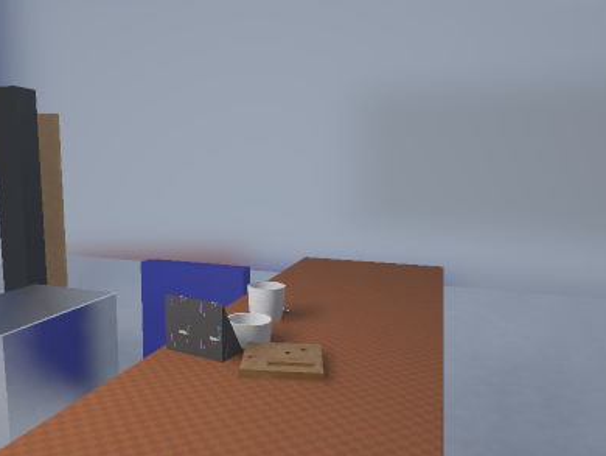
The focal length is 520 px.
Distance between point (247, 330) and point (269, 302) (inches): 6.6
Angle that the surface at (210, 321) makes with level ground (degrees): 90
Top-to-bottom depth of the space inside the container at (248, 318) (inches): 1.7
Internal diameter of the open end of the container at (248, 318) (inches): 3.3
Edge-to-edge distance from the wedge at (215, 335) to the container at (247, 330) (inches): 0.5
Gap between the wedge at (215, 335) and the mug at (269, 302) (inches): 6.8
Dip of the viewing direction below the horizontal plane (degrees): 6
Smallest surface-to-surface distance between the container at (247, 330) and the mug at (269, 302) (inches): 2.9
